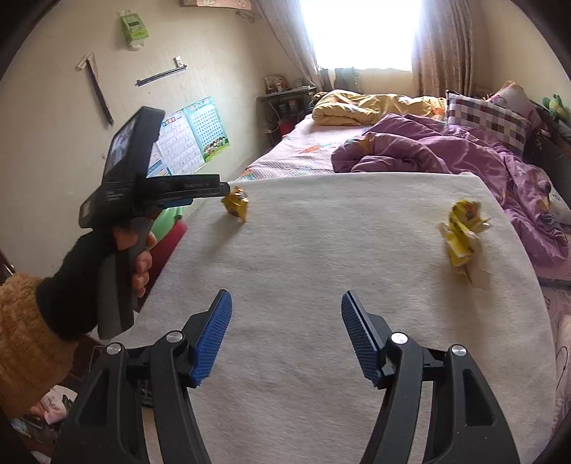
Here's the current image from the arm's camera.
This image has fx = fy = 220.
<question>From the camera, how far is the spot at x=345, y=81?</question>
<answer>1996 mm</answer>
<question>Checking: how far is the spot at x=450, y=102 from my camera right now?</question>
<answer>965 mm</answer>
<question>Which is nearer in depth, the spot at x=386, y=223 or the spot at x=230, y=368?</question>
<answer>the spot at x=230, y=368</answer>
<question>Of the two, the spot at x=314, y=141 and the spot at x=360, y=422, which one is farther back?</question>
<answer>the spot at x=314, y=141</answer>
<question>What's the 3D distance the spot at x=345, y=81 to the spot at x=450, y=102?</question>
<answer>1443 mm</answer>
